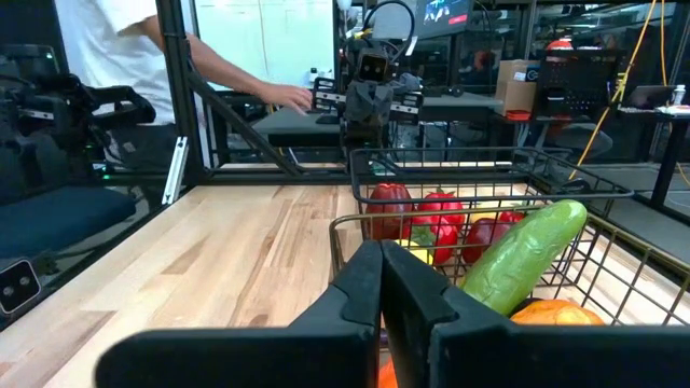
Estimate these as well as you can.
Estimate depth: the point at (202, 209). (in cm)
Maybe 65 cm.
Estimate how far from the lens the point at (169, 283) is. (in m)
Estimated at 0.42 m.
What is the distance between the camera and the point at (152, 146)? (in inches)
It's about 31 in away.
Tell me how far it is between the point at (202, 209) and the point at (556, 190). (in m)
It comes to 0.67 m.
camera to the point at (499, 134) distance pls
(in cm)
Close to 276 cm.
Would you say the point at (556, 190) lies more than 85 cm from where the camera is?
no
